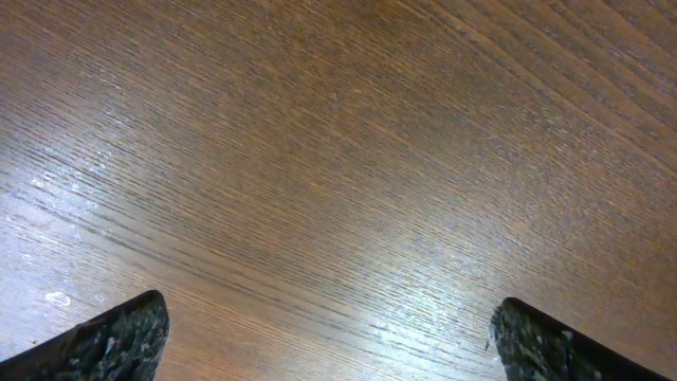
- Euclidean pixel [470, 318]–pixel [303, 97] (cm): 15.1
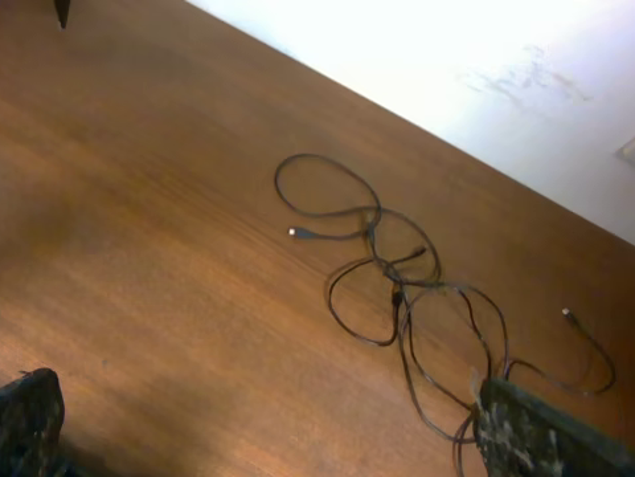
- Euclidean pixel [629, 57]–pixel [37, 422] (cm): 81.2
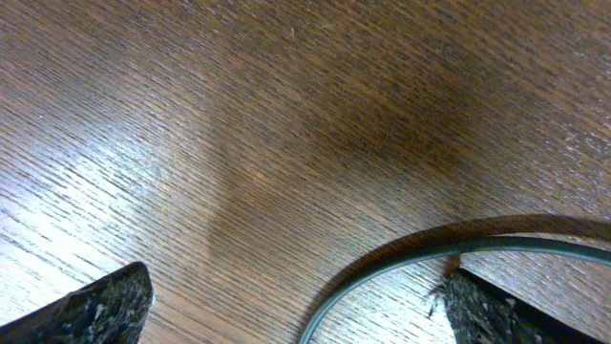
- Euclidean pixel [539, 58]–pixel [267, 247] (cm): 9.3
